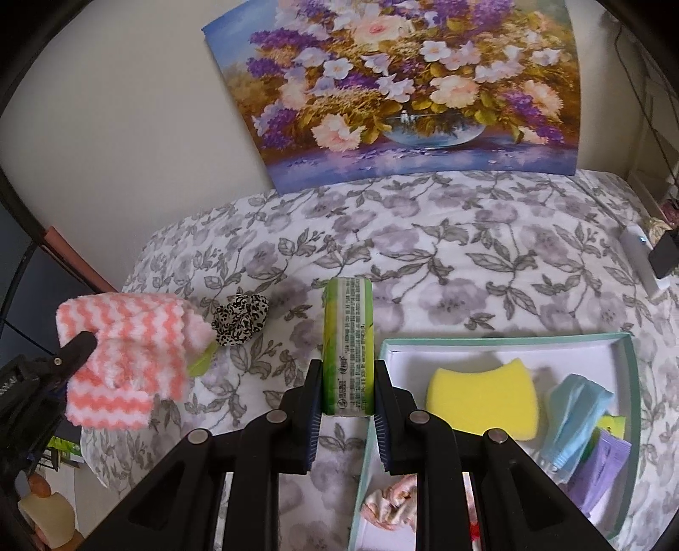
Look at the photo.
What is the depth value of point x=274, y=359?
[A] 7.3 inches [B] 11.8 inches
B

What's the distance from my viewpoint to point x=298, y=509?
[A] 7.8 inches [B] 34.6 inches [C] 12.8 inches [D] 21.1 inches
A

Estimate the distance that separates point x=231, y=400 and point x=274, y=359.
[A] 3.1 inches [B] 1.4 inches [C] 6.7 inches
A

Less than 20 inches between the lens and point x=437, y=299?
[A] Yes [B] No
A

If you measured from the camera, would point x=231, y=400 or point x=368, y=167 be closer?
[A] point x=368, y=167 [B] point x=231, y=400
B

Please verify whether the lens is less than 7.3 inches from point x=375, y=368.
[A] Yes [B] No
A

I'm wondering how far point x=375, y=368 is from point x=298, y=509.
[A] 8.6 inches [B] 14.3 inches
A

